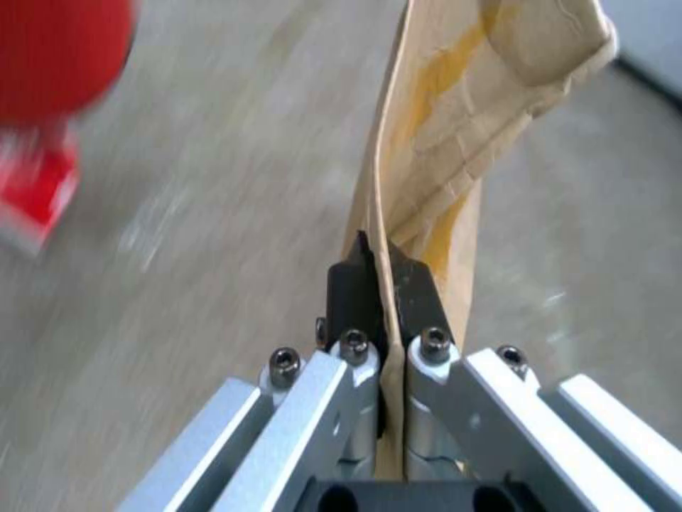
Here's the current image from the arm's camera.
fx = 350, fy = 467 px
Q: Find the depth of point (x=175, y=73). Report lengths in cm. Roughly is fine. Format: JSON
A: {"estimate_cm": 55}
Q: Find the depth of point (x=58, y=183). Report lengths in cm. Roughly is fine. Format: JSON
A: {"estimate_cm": 35}
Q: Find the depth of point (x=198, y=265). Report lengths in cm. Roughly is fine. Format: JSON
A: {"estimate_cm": 41}
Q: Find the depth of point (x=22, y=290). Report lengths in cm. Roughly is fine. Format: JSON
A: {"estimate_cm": 33}
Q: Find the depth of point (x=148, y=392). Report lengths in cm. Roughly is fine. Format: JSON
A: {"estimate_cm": 33}
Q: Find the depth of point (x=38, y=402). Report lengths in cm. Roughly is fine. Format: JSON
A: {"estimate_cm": 30}
